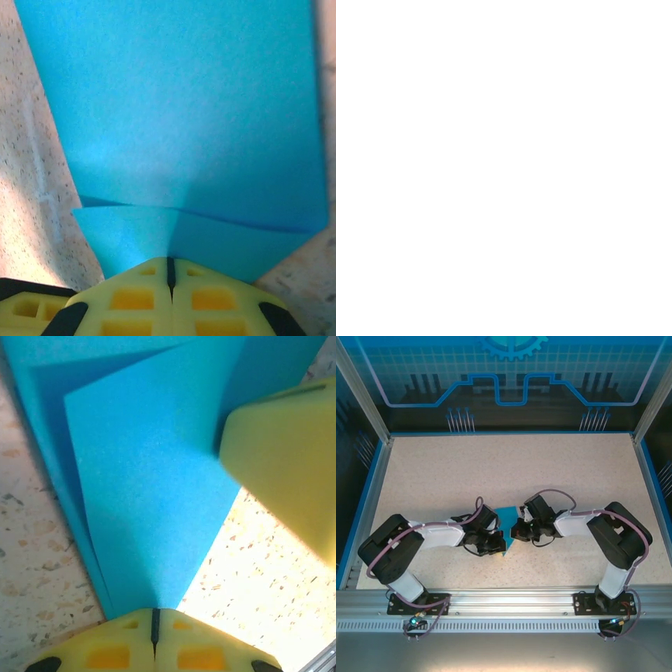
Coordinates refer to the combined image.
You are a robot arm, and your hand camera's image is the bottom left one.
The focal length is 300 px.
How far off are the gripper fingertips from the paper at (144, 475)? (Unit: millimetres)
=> Approximately 49 mm.
